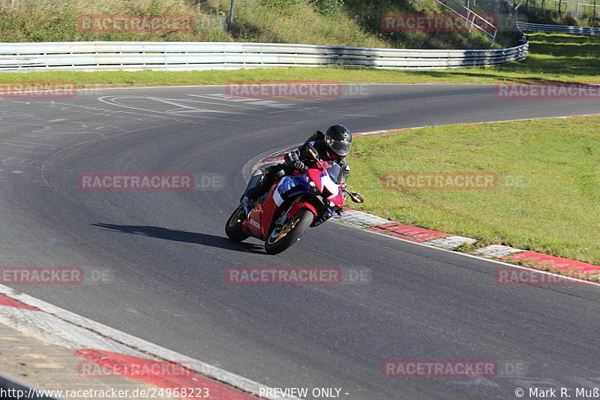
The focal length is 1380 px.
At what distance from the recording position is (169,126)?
123 ft

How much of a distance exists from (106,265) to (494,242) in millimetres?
7185

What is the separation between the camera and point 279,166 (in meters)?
17.6

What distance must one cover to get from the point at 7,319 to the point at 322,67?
189ft

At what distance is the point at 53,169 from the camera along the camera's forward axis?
85.3 ft

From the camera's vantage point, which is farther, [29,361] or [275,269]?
[275,269]

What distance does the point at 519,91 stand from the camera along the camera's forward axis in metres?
65.2

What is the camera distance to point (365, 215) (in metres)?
23.4

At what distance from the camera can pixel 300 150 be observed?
56.0 ft

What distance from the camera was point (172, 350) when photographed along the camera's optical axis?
37.5 feet

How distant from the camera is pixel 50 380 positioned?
9.55 meters

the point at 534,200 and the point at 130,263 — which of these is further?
the point at 534,200

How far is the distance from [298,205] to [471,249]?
13.4 feet

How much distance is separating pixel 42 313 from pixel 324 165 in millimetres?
5312

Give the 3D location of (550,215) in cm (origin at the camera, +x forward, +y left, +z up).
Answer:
(2497, -454, -27)

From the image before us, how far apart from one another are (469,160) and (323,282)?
18.6 meters

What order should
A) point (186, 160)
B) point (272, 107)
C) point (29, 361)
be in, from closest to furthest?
point (29, 361) < point (186, 160) < point (272, 107)

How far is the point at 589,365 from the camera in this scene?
12039 mm

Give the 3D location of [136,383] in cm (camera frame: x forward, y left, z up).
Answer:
(982, 116, -131)

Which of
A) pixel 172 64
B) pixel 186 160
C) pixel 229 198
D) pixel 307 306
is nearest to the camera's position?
pixel 307 306

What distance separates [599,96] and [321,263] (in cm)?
4895

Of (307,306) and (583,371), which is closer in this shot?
(583,371)

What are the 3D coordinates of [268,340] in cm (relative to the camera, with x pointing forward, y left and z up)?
(1216, 28, -124)
